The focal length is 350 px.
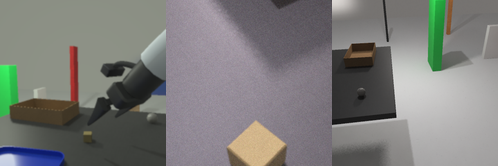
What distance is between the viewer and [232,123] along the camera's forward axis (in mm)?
245

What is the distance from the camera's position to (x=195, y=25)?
11.93 inches

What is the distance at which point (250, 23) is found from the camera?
30.2 cm

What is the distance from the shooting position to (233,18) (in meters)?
0.31
